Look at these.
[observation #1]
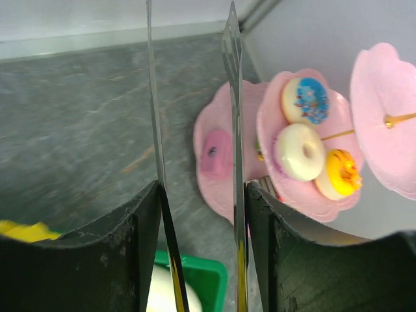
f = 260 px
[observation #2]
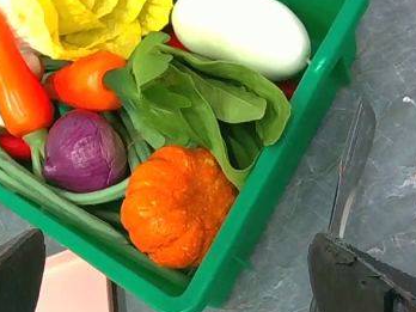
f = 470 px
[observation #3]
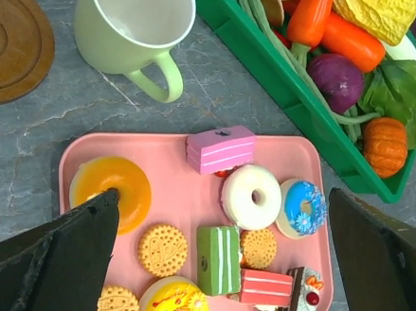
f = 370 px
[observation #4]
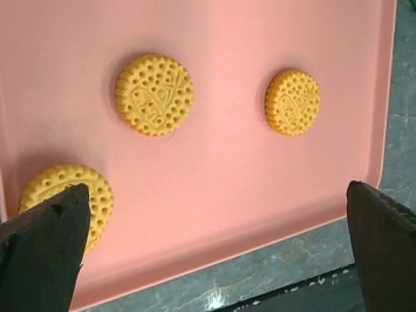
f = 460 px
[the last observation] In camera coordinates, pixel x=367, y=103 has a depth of 38.7 centimetres.
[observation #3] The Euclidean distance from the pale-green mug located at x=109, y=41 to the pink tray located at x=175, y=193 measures 16.1 centimetres.
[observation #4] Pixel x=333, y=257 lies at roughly 41.8 centimetres from the camera.
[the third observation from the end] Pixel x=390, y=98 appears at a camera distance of 33.5 centimetres.
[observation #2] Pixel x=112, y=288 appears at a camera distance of 34.6 centimetres.
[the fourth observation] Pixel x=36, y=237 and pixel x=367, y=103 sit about 33.5 centimetres from each other.
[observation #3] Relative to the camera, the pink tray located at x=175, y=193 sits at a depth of 37.2 centimetres.
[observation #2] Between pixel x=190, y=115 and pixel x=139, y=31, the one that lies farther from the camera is pixel x=139, y=31.
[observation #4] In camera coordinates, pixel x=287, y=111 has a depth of 32.5 centimetres.
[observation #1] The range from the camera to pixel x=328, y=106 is 33.4 centimetres.
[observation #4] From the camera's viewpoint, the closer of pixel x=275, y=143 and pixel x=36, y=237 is pixel x=36, y=237.
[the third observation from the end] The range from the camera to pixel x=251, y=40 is 32.6 centimetres.
